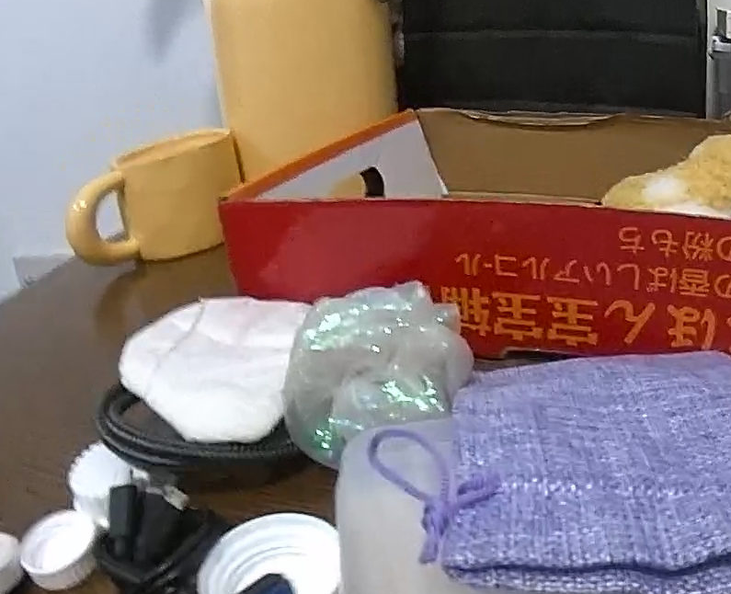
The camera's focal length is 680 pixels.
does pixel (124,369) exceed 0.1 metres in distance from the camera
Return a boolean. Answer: True
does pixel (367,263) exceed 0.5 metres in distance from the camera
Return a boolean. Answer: False
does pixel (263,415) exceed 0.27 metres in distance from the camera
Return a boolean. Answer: False
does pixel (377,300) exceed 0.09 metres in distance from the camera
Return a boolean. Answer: True
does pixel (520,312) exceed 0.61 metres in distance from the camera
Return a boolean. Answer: False
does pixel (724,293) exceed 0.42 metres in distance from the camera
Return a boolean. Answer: False
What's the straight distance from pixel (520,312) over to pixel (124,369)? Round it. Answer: 0.15 metres
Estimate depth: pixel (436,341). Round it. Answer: 0.21 metres
